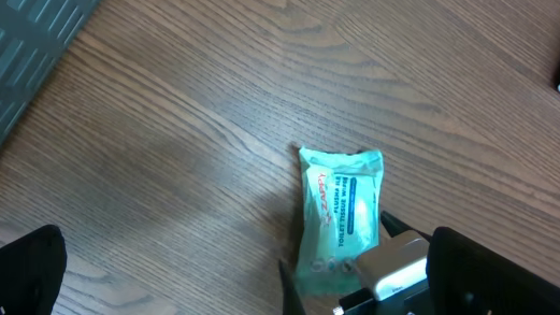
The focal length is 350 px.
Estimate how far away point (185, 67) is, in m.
0.301
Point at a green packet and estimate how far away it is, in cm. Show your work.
Position in the image: (342, 175)
Edges: (337, 293), (341, 154)
Apparent span = sqrt((341 - 337)^2 + (293 - 154)^2) = 139 px
Real span ≈ 12.0 cm
Distance = focal length * real span / apparent span = 350 * 12.0 / 139 = 30.2 cm
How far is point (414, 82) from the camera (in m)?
0.339
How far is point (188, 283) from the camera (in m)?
0.301
